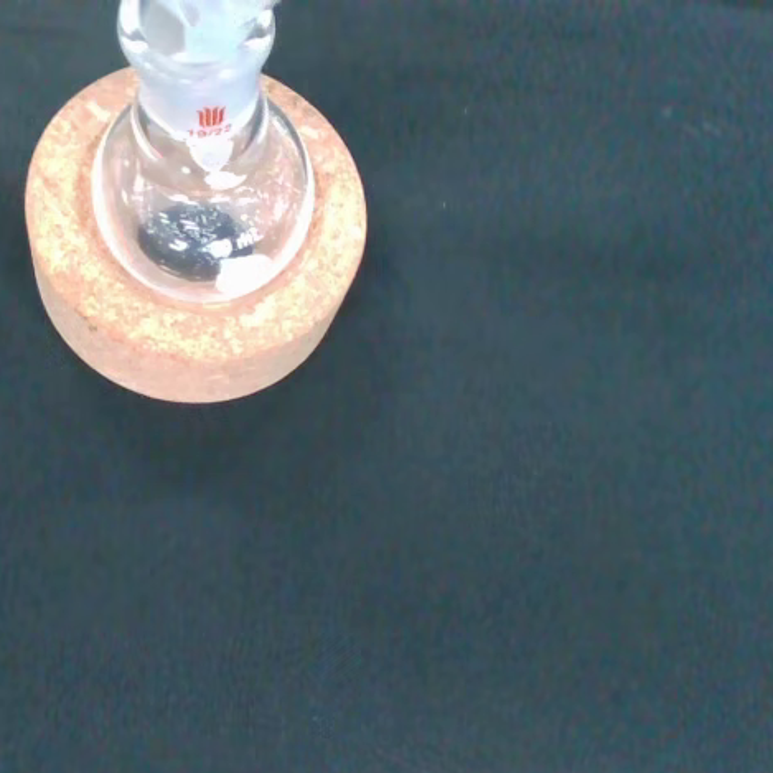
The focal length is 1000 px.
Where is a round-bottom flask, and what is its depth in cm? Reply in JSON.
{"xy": [201, 180], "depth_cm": 20.6}
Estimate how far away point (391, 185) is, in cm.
27.2
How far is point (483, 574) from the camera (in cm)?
24.1
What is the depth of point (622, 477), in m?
0.254
